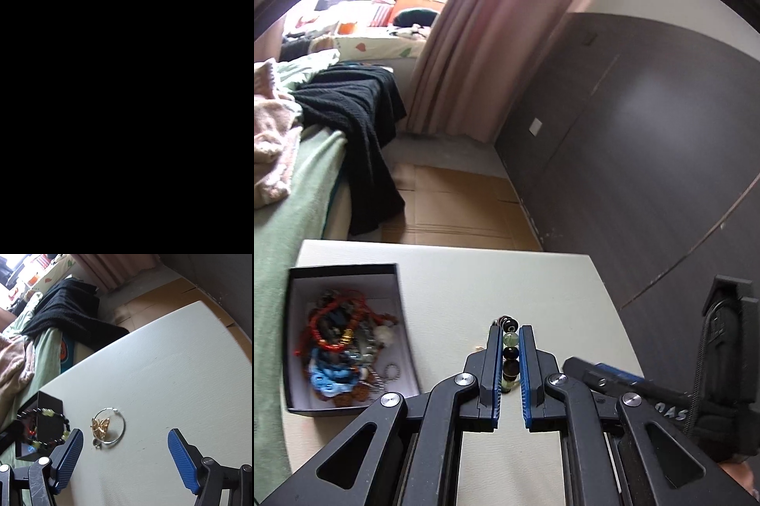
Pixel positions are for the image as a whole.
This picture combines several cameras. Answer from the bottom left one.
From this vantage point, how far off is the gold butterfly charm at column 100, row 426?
0.197 m.
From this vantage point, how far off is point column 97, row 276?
1.148 m.
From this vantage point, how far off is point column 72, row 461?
0.082 m.
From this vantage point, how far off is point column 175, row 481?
0.125 m.
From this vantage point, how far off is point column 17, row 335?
0.542 m.
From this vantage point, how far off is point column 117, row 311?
1.131 m.
